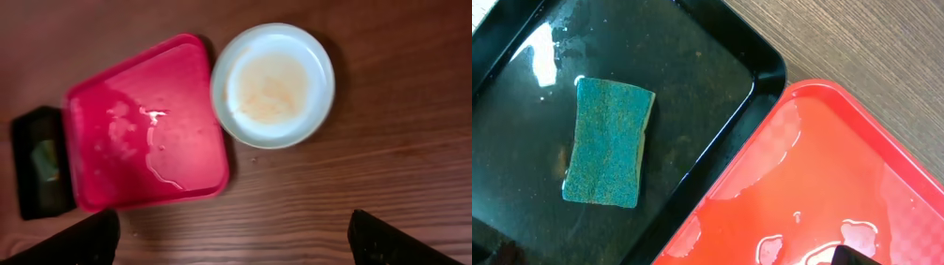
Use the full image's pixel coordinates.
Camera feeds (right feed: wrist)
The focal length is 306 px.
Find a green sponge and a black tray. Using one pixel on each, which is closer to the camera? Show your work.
Green sponge: at (608, 140), depth ≈ 22.3 cm
Black tray: at (589, 253), depth ≈ 26.0 cm
Depths: 22.3 < 26.0
Answer: green sponge
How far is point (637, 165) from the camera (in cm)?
23.2
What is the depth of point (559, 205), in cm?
24.9
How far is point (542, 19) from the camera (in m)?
0.228
